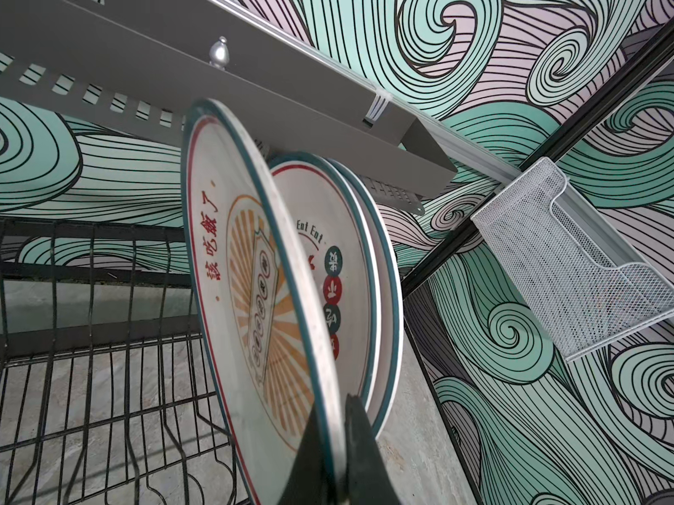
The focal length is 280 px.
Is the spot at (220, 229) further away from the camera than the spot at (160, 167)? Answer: No.
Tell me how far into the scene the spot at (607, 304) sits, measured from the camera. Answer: About 402 mm.
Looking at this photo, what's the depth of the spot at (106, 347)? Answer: About 372 mm.
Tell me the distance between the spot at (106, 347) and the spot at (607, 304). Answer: About 685 mm.
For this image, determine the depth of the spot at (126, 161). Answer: About 354 mm.
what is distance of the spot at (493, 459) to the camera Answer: About 576 mm.
